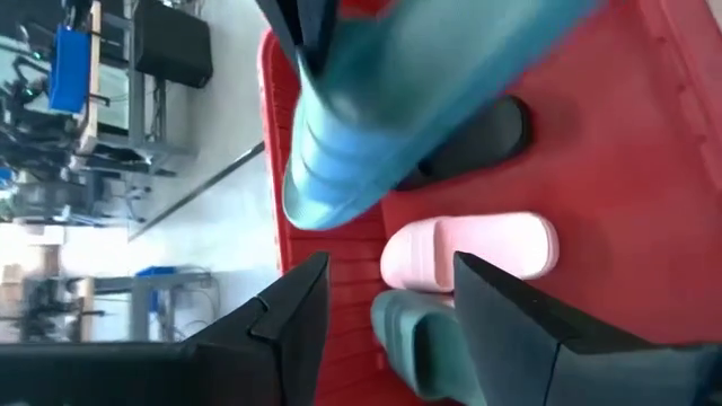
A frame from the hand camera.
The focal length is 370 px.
From this vantage point, how far off is point (102,195)?
Answer:
168.7in
Which is further into the scene, point (482,237) or point (228,316)?
Answer:
Point (482,237)
Taking 200in as the threshold, is point (212,157) beyond it from the camera? True or false?
Answer:
False
